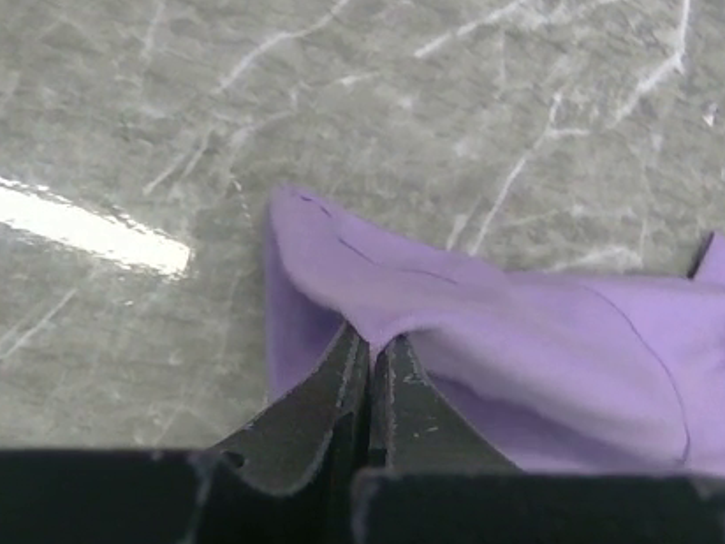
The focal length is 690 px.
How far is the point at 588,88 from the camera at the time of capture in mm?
381

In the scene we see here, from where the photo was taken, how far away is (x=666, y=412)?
1.084ft

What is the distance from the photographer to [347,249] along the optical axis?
308 millimetres

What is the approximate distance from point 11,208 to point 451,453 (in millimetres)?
257

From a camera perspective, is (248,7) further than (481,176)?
No

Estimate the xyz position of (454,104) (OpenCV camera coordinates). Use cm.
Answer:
(4.8, -8.6, 35.2)

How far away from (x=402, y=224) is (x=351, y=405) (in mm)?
241

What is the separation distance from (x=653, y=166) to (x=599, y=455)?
17.0 centimetres

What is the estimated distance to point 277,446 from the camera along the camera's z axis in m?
0.083

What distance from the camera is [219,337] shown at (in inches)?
11.90

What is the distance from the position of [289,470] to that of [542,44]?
13.85 inches

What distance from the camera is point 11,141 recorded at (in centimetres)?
28.5

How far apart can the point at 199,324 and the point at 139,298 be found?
0.027 m

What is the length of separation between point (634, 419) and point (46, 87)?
30.1cm

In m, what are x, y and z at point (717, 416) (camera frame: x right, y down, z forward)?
(0.182, 0.074, 0.343)

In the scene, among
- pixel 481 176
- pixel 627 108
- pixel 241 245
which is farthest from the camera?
pixel 627 108

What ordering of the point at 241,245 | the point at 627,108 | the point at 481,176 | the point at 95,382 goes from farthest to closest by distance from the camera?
the point at 627,108
the point at 481,176
the point at 241,245
the point at 95,382

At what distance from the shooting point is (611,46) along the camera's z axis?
1.279 feet

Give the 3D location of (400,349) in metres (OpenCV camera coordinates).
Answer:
(0.007, 0.014, 0.122)

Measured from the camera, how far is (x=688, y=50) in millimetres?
409

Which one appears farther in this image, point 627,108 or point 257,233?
point 627,108

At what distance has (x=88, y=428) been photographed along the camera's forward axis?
0.927 ft

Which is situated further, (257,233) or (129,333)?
(257,233)
